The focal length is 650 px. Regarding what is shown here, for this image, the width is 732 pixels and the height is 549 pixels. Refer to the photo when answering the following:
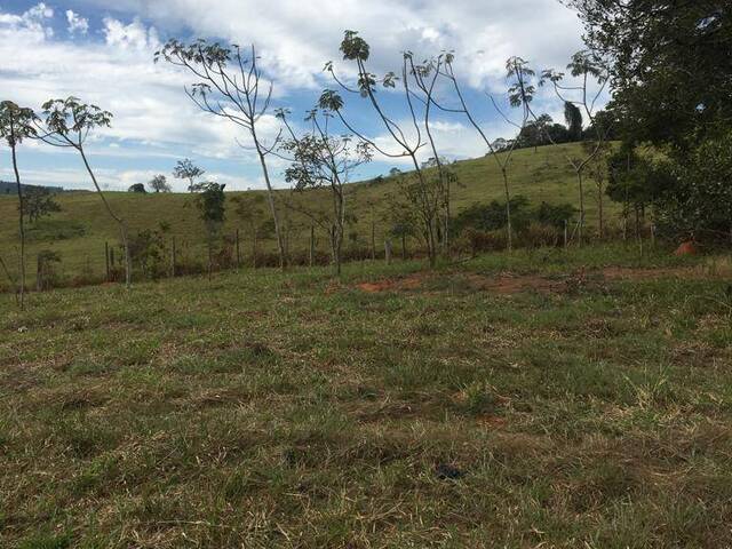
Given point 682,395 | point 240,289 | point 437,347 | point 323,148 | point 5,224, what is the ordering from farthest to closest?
point 5,224 > point 323,148 > point 240,289 > point 437,347 > point 682,395

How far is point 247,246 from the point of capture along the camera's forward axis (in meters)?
29.3

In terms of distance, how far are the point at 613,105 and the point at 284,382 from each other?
435 inches

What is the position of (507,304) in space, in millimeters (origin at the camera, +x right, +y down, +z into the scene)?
(2210, 474, 10164)

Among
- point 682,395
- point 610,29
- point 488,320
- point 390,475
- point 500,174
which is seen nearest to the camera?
point 390,475

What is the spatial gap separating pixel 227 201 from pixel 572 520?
4759 cm

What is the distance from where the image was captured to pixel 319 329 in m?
8.60

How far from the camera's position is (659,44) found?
1014 cm

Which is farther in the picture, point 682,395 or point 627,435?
point 682,395

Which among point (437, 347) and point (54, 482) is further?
point (437, 347)

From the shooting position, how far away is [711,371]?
6.11 metres

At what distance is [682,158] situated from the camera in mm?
9812

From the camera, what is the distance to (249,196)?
47.6m

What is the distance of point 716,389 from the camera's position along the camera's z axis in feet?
17.4

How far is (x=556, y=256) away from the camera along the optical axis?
16.9 m

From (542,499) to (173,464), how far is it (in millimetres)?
2255

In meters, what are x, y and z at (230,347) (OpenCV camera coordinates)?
(-1.64, 0.88, 7.84)

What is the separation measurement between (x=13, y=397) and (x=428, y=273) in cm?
1016

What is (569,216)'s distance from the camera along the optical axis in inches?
1160

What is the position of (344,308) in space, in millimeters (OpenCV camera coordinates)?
(-338, 539, 10383)

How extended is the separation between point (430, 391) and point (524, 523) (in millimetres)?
2347

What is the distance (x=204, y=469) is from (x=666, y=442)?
2939 mm

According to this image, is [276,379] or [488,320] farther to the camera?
[488,320]
